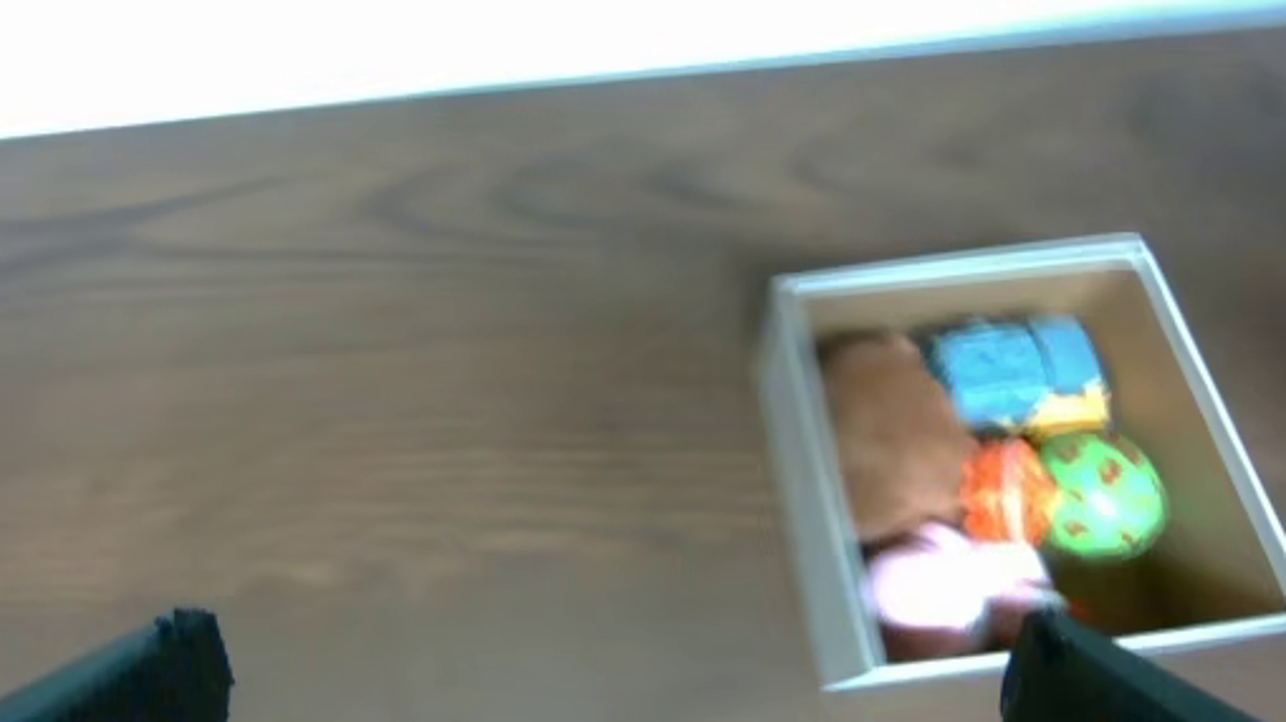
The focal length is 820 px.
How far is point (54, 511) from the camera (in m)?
0.482
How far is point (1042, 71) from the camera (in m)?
0.598
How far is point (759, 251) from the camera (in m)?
0.541
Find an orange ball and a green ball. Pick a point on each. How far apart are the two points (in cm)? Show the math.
Orange ball: pixel (1009, 488), depth ≈ 38.6 cm
Green ball: pixel (1110, 518), depth ≈ 39.7 cm
Offset in the image plane ≈ 5.8 cm
Depth offset = 39.7 - 38.6 = 1.1 cm
Straight-line distance = √(offset in the image plane² + depth offset²) = √(5.8² + 1.1²) = 5.9 cm
